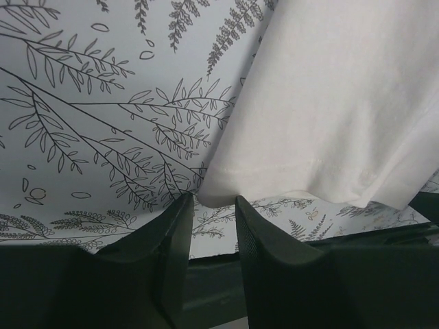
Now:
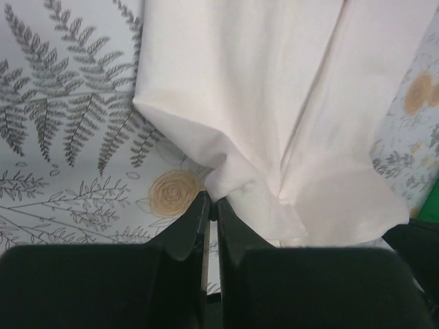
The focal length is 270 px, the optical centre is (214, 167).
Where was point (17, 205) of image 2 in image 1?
[83, 101]
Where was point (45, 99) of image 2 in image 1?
out of view
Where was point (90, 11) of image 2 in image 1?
out of view
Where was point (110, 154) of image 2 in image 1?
[231, 41]
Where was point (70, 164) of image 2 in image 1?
[173, 46]
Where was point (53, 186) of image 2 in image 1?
[140, 78]
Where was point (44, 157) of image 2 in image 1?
[138, 22]
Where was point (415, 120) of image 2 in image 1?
out of view
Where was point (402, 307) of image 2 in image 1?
on the gripper
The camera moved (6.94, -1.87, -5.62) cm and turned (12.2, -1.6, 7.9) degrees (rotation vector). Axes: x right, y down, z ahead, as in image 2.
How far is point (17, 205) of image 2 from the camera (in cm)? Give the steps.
In image 1: (83, 101)
Lens distortion: small
Without the rotation = (83, 101) rotated by (-12.2, 1.6, -7.9) degrees = (91, 177)
Disparity in x = 91 - 17 = 74 px
Pixels from centre = 91 - 214 = -123 px
Depth = (focal length × move right - pixels from centre × move ahead) / disparity = (270 × 6.94 - (-123) × (-5.62)) / 74 = (1873.8 - 691.26) / 74 = 1182.54 / 74 = 16.0 cm
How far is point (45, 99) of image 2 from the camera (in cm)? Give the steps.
In image 1: out of view, so can't triangulate
Depth by eye ≈ 14.2 cm
